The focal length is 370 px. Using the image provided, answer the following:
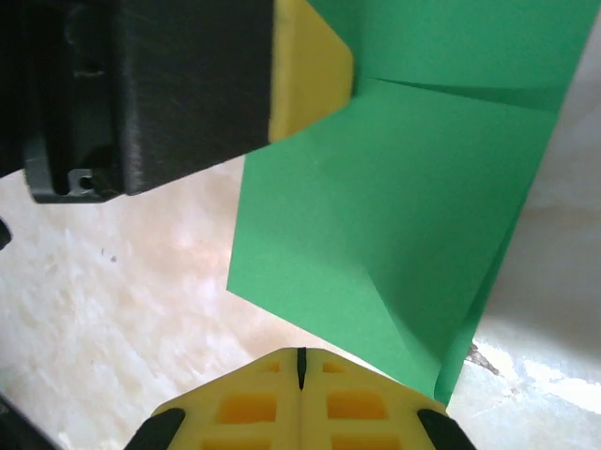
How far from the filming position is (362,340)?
0.131m

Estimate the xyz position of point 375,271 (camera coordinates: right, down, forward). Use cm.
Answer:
(2.5, 1.4, 12.4)

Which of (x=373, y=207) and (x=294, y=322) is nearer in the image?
(x=373, y=207)

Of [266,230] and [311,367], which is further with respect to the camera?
[266,230]

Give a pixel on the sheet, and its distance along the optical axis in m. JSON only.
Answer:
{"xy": [394, 207], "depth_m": 0.117}

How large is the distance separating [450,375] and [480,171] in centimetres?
6.5

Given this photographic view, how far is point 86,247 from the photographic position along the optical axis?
212 mm

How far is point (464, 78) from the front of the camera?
0.330 ft

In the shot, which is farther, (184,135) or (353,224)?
(353,224)

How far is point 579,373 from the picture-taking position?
3.91 inches

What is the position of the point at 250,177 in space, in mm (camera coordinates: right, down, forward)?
(-20, -20, 143)

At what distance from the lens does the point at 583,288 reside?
9.5 centimetres

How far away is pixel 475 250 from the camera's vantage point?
0.107 metres

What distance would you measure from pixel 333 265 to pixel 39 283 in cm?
22.7

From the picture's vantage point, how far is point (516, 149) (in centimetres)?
9.7

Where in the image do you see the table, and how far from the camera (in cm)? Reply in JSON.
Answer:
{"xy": [123, 282], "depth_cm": 20.0}

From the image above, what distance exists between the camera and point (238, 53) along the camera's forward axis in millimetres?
80

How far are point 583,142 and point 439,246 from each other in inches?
1.73

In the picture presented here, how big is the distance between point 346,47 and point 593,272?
89 mm
